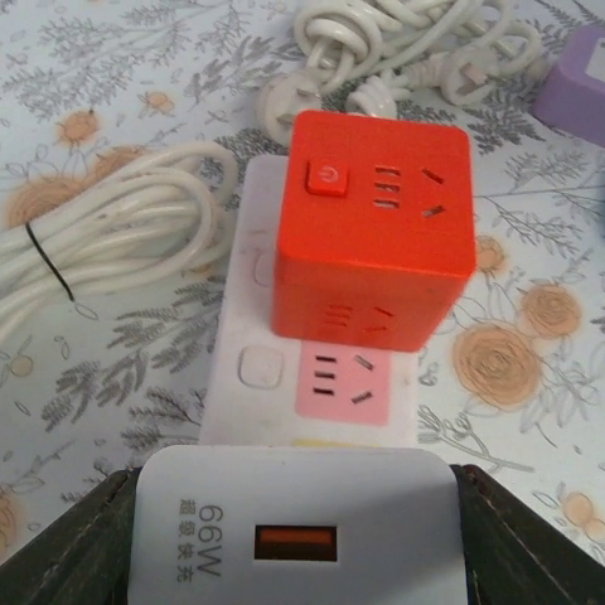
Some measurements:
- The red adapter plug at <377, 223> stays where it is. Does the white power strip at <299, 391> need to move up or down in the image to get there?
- up
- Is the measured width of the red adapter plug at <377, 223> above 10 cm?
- no
